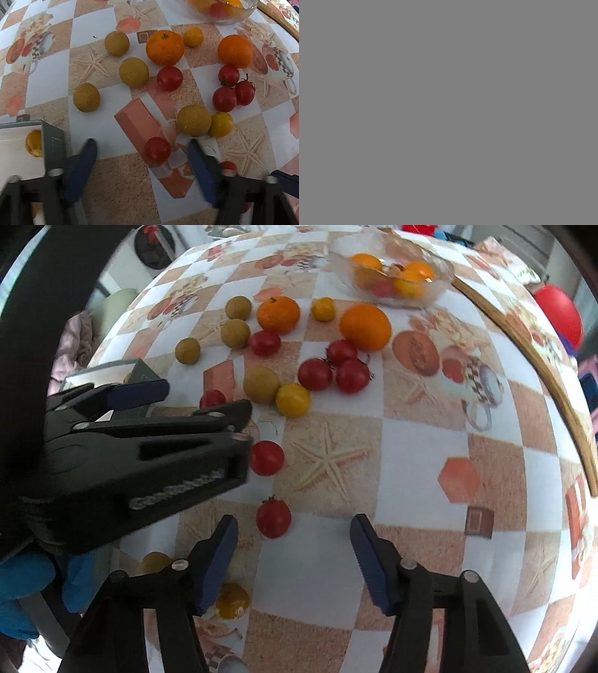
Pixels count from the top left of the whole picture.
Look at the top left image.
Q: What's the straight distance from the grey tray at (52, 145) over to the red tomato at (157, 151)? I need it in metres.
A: That's roughly 0.081 m.
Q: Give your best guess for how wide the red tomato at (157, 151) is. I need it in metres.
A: Something like 0.020 m.
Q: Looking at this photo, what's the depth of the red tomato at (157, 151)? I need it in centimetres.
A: 11.1 cm or so.
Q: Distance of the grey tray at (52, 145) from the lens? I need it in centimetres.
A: Somewhere near 10.5 cm.
